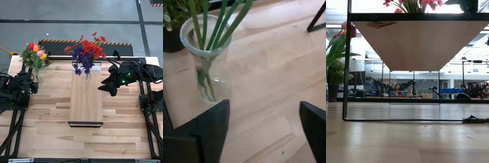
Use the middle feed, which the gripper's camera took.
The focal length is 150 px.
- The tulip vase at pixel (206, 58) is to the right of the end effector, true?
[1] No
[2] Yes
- 1
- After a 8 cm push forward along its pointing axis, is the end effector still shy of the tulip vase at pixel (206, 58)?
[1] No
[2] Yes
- 1
